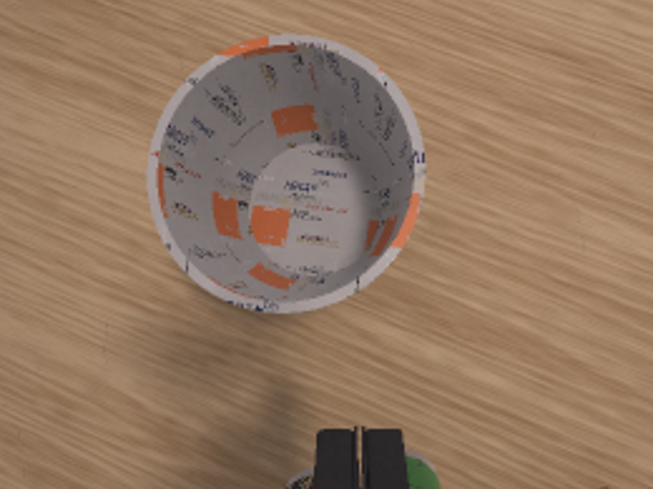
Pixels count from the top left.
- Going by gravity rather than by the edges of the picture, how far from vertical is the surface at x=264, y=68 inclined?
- 2 deg
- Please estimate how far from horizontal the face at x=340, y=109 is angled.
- 80 deg
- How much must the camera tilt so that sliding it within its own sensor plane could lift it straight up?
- 81 deg
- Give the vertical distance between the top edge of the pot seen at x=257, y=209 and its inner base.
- 99 mm
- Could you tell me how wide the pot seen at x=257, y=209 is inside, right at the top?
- 121 mm
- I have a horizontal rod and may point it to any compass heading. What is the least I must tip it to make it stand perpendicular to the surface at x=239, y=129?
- 10 deg
